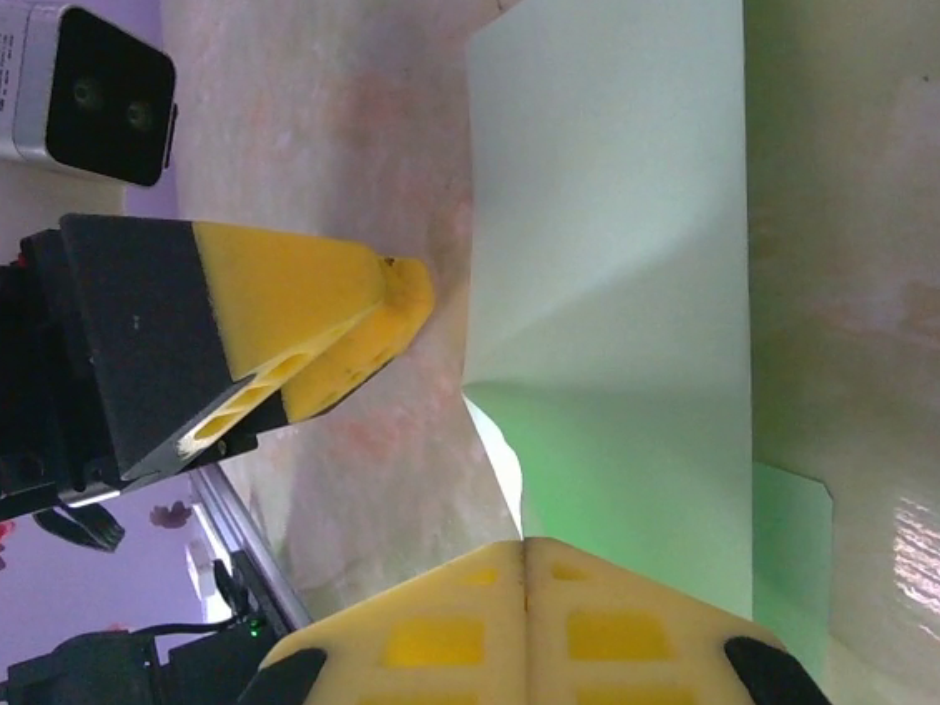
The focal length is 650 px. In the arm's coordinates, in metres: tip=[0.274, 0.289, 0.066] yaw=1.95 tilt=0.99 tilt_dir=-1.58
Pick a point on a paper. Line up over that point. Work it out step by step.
Paper: at (609, 333)
Where the gripper would land: (746, 487)
Offset right in the image ≈ -0.036 m
Offset up in the image ≈ 0.026 m
Image right, in the arm's axes = (cos(yaw), sin(yaw)) = (cos(1.95), sin(1.95)) = (-0.370, 0.929)
Image up, in the arm's axes = (-sin(yaw), cos(yaw)) = (-0.929, -0.370)
Move = offset right × image right + offset up × image up = -0.036 × (-0.370, 0.929) + 0.026 × (-0.929, -0.370) = (-0.011, -0.043) m
New position = tip + move = (0.274, 0.289) + (-0.011, -0.043) = (0.263, 0.246) m
Length of the move = √((-0.011)² + (-0.043)²) = 0.044 m
Lined up before moving (within 0.02 m)? 0.044 ≥ 0.02, so no
